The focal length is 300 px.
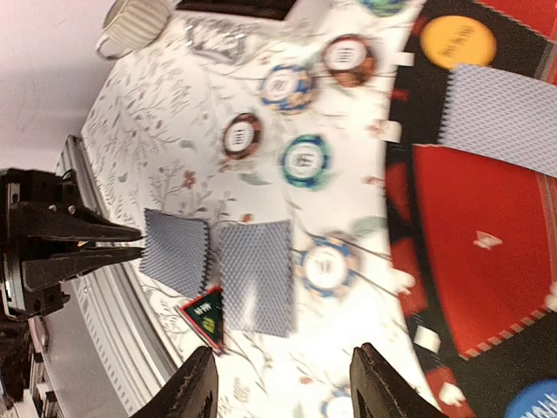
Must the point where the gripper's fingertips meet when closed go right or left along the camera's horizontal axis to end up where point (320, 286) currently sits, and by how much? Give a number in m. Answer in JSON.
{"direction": "right", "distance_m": 0.025}

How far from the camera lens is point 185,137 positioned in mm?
288

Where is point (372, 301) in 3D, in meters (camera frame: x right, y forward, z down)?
(0.058, 0.175, 0.060)

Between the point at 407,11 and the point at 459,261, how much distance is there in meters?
0.187

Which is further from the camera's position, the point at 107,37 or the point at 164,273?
the point at 107,37

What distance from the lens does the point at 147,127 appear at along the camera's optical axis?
13.08 inches

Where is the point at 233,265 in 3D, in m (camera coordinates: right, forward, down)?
(-0.037, 0.235, 0.047)

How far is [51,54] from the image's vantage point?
0.385m

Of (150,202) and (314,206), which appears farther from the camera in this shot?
(150,202)

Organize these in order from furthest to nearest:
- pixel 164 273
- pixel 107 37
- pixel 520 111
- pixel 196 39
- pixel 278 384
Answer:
pixel 107 37 > pixel 196 39 > pixel 164 273 > pixel 278 384 > pixel 520 111

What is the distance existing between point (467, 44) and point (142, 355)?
42.3 centimetres

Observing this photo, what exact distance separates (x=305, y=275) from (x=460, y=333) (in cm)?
11.0

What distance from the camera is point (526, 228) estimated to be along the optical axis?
0.129 meters

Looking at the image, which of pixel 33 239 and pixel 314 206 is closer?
pixel 33 239

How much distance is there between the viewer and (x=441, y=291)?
0.499 ft

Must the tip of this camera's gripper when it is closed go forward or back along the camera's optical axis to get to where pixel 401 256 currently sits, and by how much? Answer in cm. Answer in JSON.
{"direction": "forward", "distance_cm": 7.4}

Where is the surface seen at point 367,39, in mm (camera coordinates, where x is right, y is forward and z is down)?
(68, 198, -130)

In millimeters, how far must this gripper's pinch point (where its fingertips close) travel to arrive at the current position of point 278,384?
134

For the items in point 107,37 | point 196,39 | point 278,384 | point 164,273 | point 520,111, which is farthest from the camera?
point 107,37

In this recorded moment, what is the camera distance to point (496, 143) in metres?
0.141

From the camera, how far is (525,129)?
133 mm

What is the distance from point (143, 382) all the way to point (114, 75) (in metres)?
0.477

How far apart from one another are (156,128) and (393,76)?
0.263 metres

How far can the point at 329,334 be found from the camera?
0.186 metres

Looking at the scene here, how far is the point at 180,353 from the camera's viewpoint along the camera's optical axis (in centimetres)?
25.6

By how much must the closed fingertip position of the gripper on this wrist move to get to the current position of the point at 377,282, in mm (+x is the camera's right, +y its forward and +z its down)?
(60, 82, -5)

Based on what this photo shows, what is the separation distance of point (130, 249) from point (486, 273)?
0.205 m
